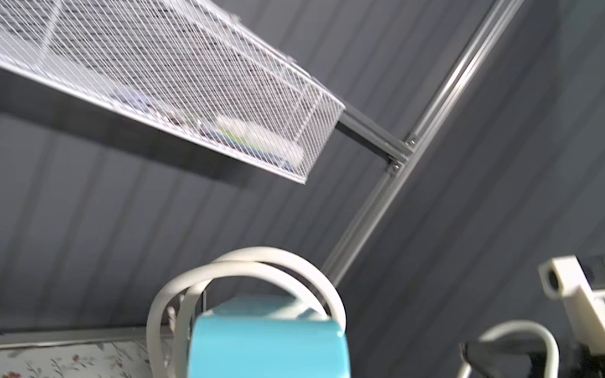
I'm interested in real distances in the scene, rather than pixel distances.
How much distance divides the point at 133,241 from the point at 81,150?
6.11 inches

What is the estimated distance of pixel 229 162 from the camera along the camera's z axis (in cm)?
56.3

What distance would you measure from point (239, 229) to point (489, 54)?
1.950ft

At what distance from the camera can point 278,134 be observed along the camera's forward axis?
47.0cm

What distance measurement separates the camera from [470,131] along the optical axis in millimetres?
792

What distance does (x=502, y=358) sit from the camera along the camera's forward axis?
13.46 inches

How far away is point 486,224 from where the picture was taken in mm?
737

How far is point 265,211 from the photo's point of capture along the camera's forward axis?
669mm

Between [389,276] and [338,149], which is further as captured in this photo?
[389,276]

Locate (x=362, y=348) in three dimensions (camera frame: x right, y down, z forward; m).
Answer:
(0.129, 0.335, 0.828)

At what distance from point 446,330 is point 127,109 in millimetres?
684

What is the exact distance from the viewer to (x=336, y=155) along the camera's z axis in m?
0.717

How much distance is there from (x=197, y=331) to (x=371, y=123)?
66.7 cm

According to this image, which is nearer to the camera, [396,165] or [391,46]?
[391,46]

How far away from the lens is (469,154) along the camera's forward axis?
784 mm

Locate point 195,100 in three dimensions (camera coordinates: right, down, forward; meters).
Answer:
(-0.127, -0.095, 0.428)
